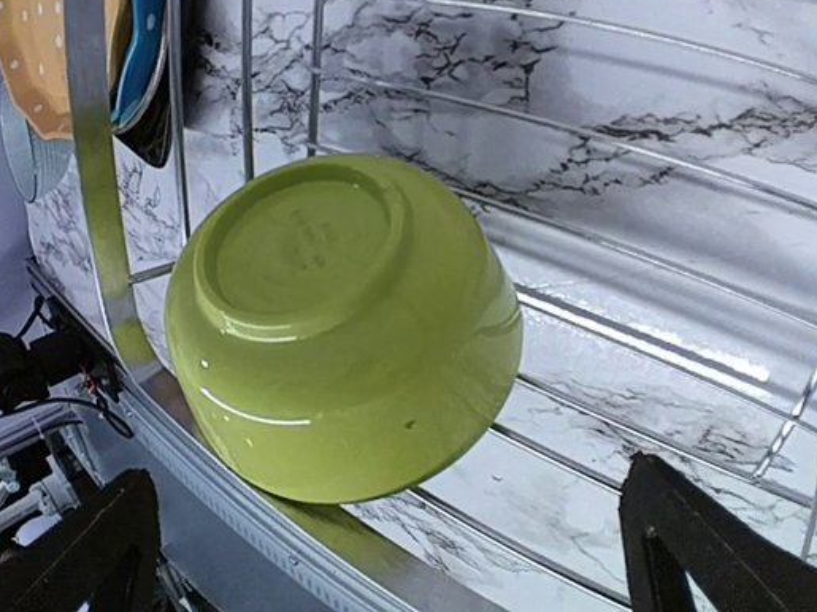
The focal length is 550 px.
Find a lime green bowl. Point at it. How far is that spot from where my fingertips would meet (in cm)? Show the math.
Where the fingertips would meet: at (393, 500), depth ~ 9.4 cm
Lime green bowl: at (346, 325), depth ~ 12.3 cm
Ahead = object depth - fingertip depth = 12.3 - 9.4 = 2.9 cm
Right of the fingertips ~ -1.0 cm
Down from the fingertips ~ -2.9 cm
Distance = sqrt(ahead**2 + right**2 + down**2) = sqrt(2.9**2 + (-1.0)**2 + (-2.9)**2) = 4.2 cm
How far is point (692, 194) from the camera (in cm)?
15.0
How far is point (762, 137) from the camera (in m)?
0.131
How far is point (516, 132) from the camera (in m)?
0.184
